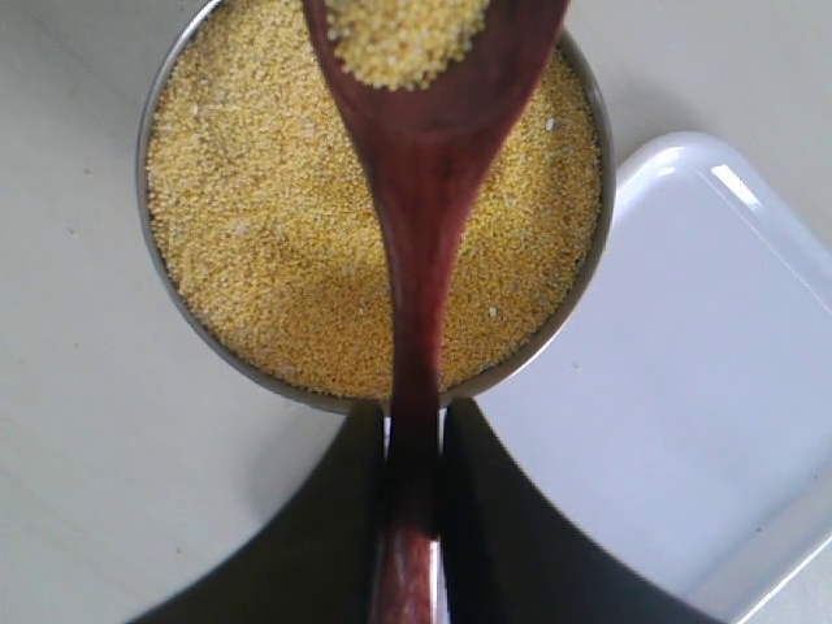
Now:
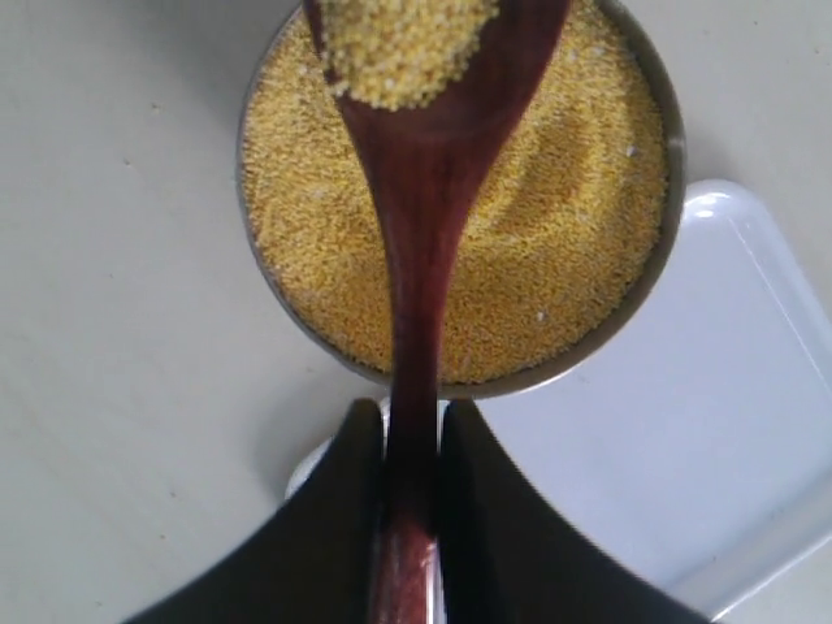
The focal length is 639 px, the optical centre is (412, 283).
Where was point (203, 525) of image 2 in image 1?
hidden
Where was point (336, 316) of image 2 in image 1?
[279, 349]
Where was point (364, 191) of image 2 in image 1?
[286, 217]
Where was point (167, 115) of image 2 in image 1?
[98, 177]
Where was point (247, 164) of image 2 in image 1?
[156, 214]
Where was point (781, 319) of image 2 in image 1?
[778, 265]
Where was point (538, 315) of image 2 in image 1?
[491, 310]
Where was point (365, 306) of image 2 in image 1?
[311, 333]
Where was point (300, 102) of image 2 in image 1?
[200, 141]
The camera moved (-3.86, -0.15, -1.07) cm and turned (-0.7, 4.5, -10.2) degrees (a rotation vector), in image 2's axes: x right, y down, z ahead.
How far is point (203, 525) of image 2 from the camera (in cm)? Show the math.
Same point in image 1: hidden, so can't triangulate
Depth ≈ 29.9 cm
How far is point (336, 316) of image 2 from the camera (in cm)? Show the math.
Same point in image 1: (279, 349)
Lens distortion: small
Corrected for the turn = (279, 349) rotated by (0.7, -4.5, 10.2) degrees = (217, 313)
Shift in x = 217 − 336 = -119 px
Pixels from centre = 217 − 412 = -195 px
Depth = (focal length × move right − pixels from centre × move ahead) ÷ shift = (639 × (-3.86) − (-195) × (-1.07)) ÷ (-119) = (-2466.54 − 208.65) ÷ (-119) = -2675.19 ÷ (-119) = 22.5 cm
